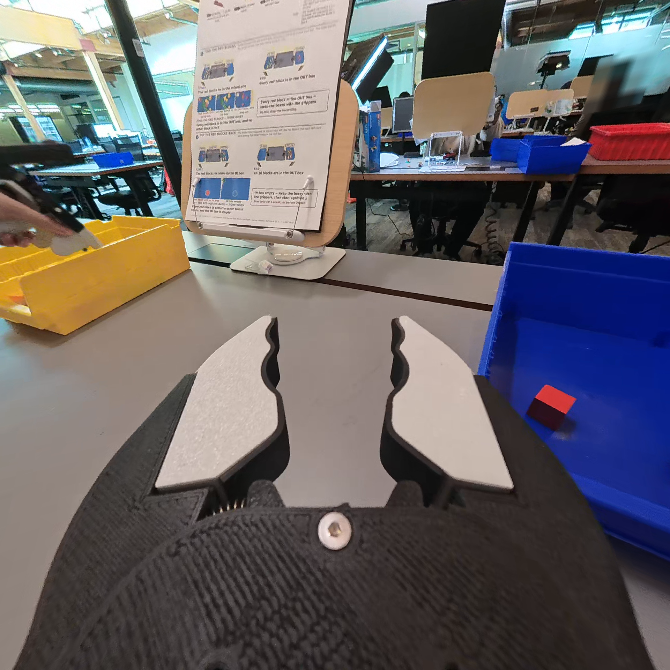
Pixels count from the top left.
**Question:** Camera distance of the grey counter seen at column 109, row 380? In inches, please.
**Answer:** Roughly 13.9 in from the viewpoint.

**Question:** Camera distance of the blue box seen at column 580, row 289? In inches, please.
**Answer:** Roughly 13.9 in from the viewpoint.

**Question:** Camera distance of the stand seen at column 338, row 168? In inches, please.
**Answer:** Roughly 16.6 in from the viewpoint.

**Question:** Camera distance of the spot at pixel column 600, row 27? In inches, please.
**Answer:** Roughly 174.2 in from the viewpoint.

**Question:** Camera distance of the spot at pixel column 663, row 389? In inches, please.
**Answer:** Roughly 11.3 in from the viewpoint.

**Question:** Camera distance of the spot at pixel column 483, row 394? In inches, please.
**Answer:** Roughly 3.3 in from the viewpoint.

